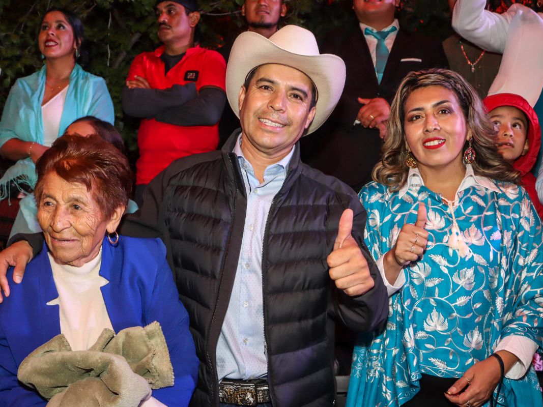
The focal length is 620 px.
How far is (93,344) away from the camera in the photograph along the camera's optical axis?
88.2 inches

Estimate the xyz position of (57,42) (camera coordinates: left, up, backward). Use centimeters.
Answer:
(148, 111, -427)

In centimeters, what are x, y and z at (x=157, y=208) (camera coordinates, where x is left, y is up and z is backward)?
(50, -2, -269)

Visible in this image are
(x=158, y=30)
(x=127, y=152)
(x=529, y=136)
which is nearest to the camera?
(x=529, y=136)

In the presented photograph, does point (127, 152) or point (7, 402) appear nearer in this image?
point (7, 402)

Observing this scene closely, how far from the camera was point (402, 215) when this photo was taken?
284 centimetres

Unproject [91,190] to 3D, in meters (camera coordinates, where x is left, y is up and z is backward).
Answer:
(0.67, 0.05, -2.31)

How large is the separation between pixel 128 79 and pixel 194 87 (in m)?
0.51

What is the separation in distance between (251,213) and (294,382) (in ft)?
2.31

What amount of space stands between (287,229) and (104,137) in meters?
1.61

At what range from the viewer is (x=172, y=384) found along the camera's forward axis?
88.8 inches

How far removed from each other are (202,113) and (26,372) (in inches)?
92.3

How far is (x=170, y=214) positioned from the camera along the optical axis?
2.68 metres

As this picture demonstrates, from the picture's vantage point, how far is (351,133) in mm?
4065

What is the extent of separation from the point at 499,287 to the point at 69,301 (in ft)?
5.90

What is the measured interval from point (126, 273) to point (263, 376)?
0.70m

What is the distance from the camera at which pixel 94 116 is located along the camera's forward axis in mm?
4116

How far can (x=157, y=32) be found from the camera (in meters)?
4.97

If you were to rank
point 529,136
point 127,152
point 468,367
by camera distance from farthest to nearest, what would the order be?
point 127,152 > point 529,136 > point 468,367

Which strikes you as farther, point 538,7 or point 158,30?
point 538,7

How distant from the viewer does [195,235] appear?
8.51 feet

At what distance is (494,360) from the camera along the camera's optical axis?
8.45ft

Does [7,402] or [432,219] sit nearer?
[7,402]
